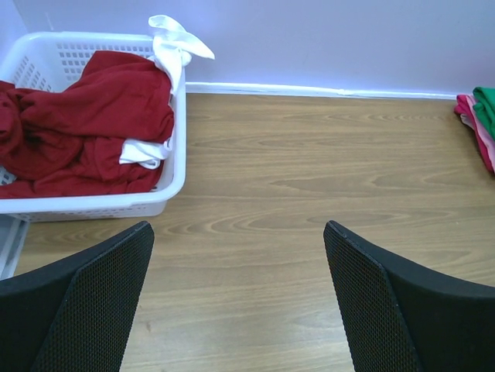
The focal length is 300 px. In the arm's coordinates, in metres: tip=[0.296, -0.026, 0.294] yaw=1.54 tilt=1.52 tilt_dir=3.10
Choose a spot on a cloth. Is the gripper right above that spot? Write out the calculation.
Cloth: at (63, 139)
Spot straight below the gripper: (217, 340)
Gap right in the image ≈ -0.231 m
Gap up in the image ≈ 0.231 m
Image right, in the arm's axes = (cos(yaw), sin(yaw)) = (cos(1.54), sin(1.54)) = (0.031, 1.000)
Image up, in the arm's axes = (-sin(yaw), cos(yaw)) = (-1.000, 0.031)
Move = gap right × image right + gap up × image up = -0.231 × (0.031, 1.000) + 0.231 × (-1.000, 0.031) = (-0.238, -0.224) m
New position = tip + move = (0.296, -0.026) + (-0.238, -0.224) = (0.058, -0.250) m
Length of the move = √((-0.238)² + (-0.224)²) = 0.327 m
Lined up (within 0.02 m)? 0.327 ≥ 0.02, so no
